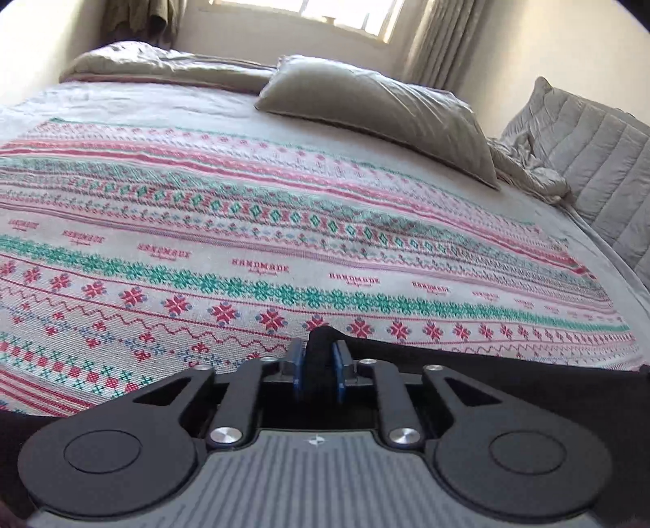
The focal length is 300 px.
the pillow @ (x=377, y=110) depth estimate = 589 millimetres
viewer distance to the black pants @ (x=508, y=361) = 175 millimetres
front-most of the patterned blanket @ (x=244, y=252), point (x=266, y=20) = the patterned blanket @ (x=244, y=252)
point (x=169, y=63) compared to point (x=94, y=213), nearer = point (x=94, y=213)
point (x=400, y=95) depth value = 612 millimetres
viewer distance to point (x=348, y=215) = 283 millimetres
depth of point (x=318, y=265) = 212 millimetres
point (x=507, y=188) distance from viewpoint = 785 millimetres
